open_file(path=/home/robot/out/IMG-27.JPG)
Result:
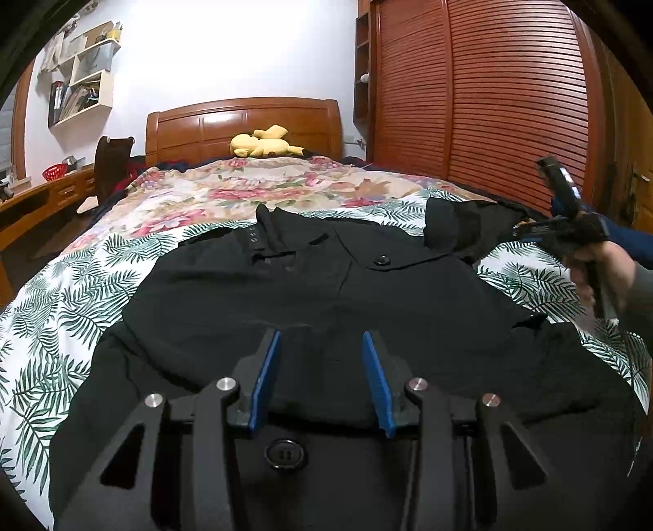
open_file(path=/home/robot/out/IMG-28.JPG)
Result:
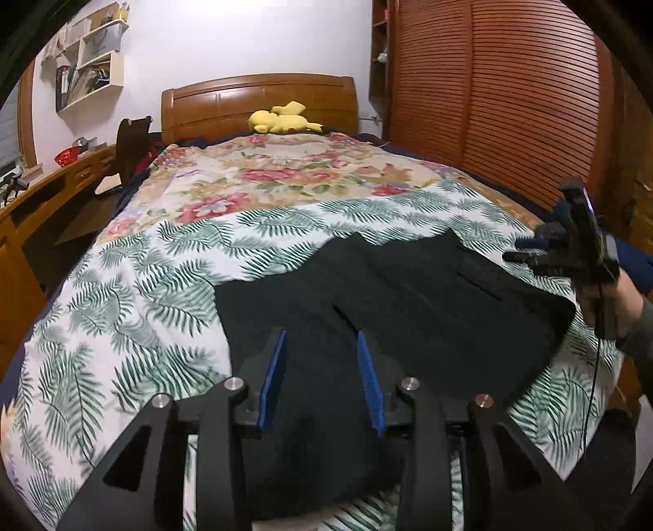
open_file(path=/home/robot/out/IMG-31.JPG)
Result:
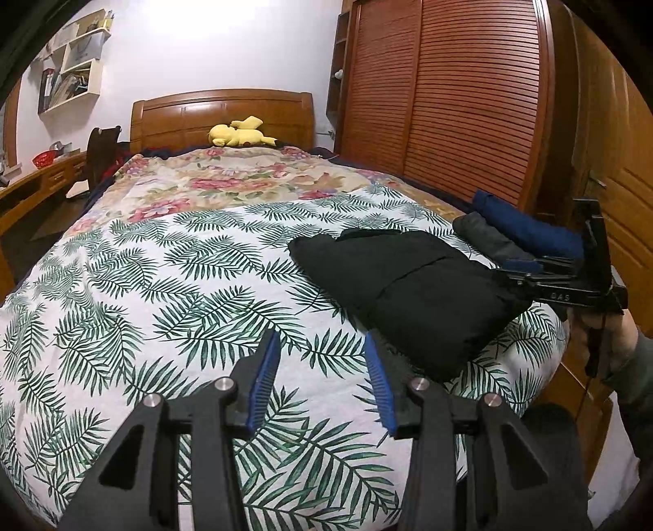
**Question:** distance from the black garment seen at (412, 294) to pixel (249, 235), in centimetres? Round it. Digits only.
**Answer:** 39

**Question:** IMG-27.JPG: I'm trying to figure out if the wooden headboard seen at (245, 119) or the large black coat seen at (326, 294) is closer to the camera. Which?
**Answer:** large black coat

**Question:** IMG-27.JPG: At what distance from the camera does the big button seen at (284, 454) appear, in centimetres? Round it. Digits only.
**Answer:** 11

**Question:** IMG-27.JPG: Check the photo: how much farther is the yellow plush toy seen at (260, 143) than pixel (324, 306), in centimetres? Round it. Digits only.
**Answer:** 117

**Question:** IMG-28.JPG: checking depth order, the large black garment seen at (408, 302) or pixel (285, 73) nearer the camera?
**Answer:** large black garment seen at (408, 302)

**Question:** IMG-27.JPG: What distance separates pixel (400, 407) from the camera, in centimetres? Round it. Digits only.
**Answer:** 7

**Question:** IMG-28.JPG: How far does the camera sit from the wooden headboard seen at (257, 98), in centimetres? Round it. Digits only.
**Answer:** 142

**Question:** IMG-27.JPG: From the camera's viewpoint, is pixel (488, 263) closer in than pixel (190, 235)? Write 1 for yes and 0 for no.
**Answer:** 1

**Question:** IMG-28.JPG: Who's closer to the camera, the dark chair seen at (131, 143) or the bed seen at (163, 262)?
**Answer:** bed

